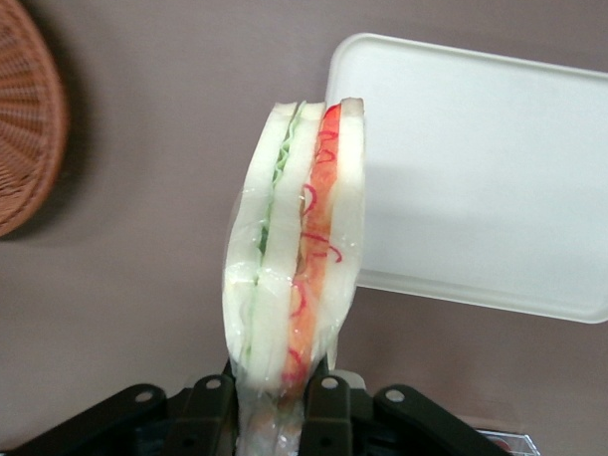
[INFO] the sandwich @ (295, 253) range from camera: 14.2 cm.
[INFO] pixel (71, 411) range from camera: 53.8 cm.
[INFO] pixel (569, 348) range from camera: 46.1 cm.
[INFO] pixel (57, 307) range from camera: 49.4 cm.
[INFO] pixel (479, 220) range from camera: 42.7 cm.
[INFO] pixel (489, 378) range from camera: 48.0 cm.
